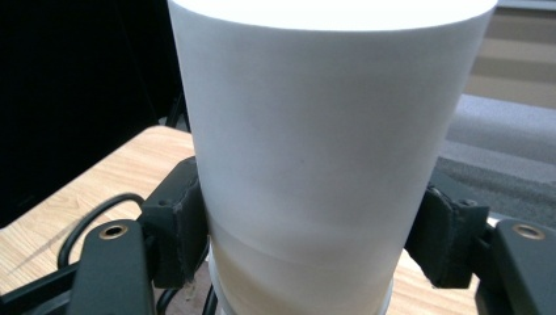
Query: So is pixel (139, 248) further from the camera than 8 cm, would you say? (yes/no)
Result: No
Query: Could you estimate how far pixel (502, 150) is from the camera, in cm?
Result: About 145.1 cm.
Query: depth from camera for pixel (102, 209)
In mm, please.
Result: Maybe 199 mm.
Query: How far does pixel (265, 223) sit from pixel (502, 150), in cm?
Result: Close to 181.6 cm.
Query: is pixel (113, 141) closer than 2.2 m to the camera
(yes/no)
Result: Yes
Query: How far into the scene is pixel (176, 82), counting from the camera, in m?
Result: The camera is 1.447 m from pixel (176, 82).
